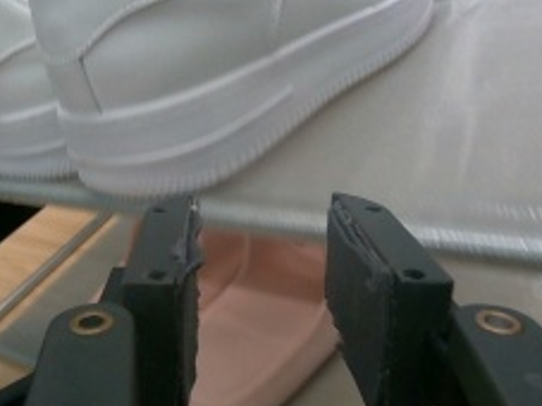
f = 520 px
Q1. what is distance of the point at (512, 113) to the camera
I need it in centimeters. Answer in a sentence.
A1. The range from the camera to the point at (512, 113) is 20.8 cm.

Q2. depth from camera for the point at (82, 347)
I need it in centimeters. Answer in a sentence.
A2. The z-distance from the camera to the point at (82, 347) is 6.3 cm.

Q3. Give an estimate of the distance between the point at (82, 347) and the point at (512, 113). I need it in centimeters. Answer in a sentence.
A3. From the point at (82, 347) to the point at (512, 113) it is 19.3 cm.

